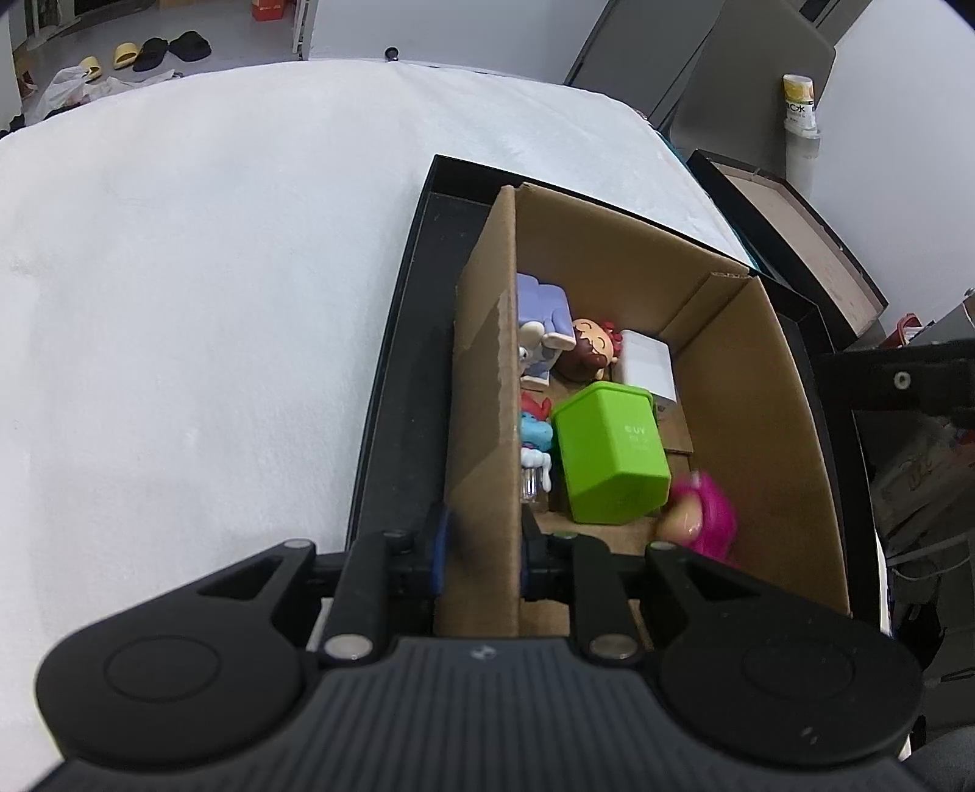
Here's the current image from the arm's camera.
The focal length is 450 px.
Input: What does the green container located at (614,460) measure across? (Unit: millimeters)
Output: 48 millimeters
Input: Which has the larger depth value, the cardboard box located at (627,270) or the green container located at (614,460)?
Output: the cardboard box
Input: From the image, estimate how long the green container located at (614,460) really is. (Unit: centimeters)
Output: 7.0 centimeters
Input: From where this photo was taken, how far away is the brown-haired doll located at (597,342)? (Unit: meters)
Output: 0.249 meters
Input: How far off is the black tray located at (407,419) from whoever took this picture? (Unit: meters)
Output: 0.236 meters
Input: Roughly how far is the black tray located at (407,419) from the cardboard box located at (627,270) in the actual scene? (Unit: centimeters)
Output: 14.6 centimeters
